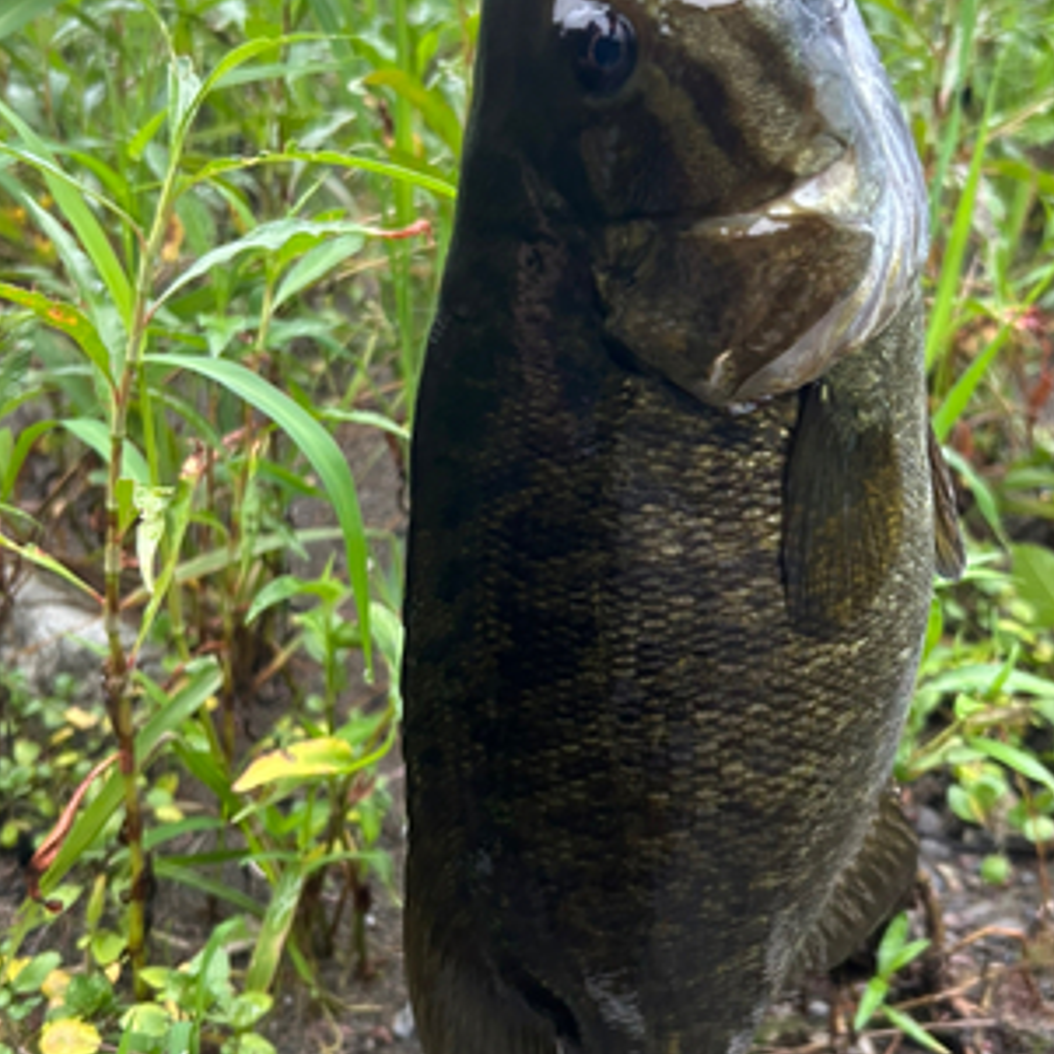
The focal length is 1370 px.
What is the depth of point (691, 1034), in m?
0.497
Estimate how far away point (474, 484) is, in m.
0.450
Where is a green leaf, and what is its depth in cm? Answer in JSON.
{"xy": [309, 449], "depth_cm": 48.4}
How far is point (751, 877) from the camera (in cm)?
48.0
